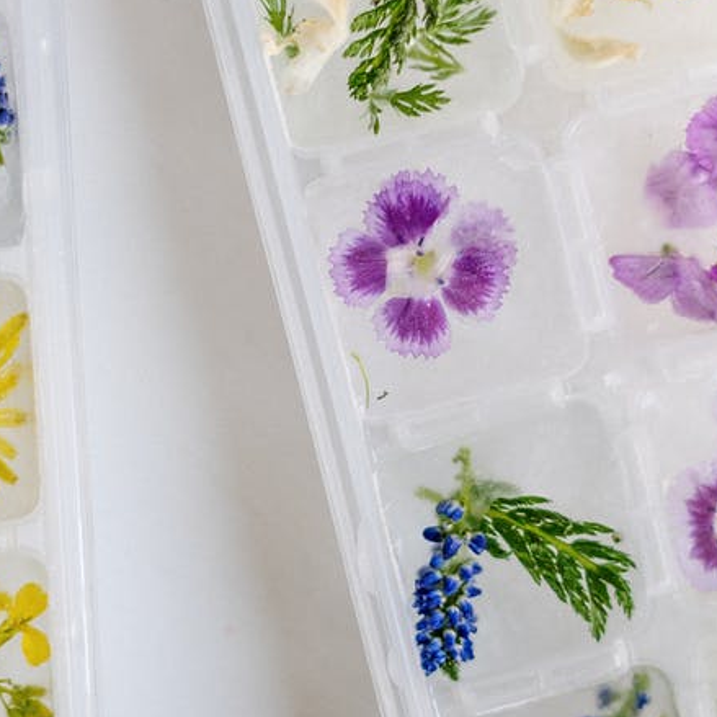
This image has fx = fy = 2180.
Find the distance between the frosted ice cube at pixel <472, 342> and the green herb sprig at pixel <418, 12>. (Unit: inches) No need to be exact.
That's roughly 2 in.
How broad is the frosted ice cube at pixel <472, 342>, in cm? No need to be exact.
Just about 4 cm.
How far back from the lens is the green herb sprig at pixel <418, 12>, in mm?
It's 294 mm away.
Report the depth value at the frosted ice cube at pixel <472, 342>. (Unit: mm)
Approximately 297 mm.
